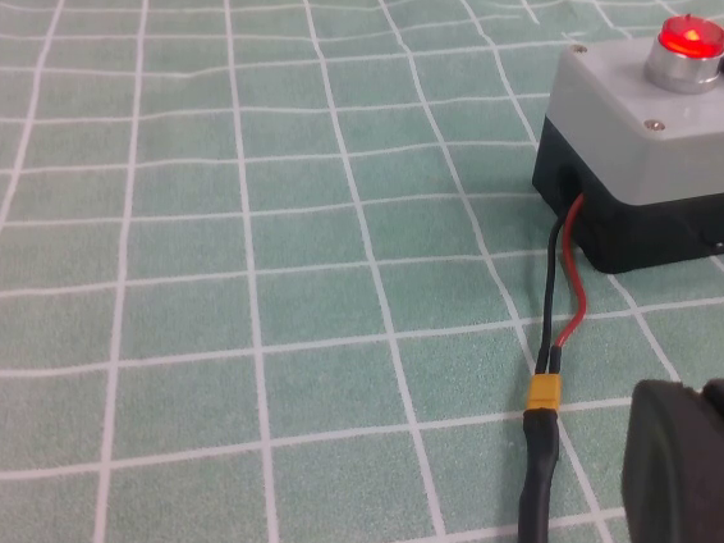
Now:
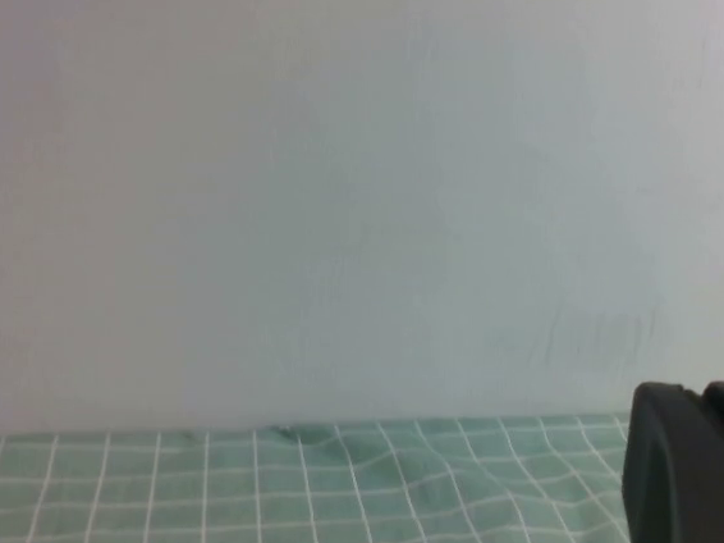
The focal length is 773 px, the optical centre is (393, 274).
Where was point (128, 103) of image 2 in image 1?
out of view
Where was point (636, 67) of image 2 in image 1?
out of view
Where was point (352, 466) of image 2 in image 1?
out of view
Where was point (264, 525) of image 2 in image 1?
out of view
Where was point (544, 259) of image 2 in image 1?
out of view
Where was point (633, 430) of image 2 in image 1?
on the gripper
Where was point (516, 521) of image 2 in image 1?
out of view
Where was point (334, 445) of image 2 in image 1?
out of view
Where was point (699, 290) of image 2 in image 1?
out of view
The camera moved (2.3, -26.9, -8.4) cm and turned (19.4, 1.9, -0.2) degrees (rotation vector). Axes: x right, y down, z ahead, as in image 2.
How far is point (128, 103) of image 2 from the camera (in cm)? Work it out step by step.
Match in image 1: out of view, so can't triangulate
Depth by eye: about 61.2 cm
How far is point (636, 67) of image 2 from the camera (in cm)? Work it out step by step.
Match in image 1: out of view, so can't triangulate
Depth by eye: about 67.9 cm
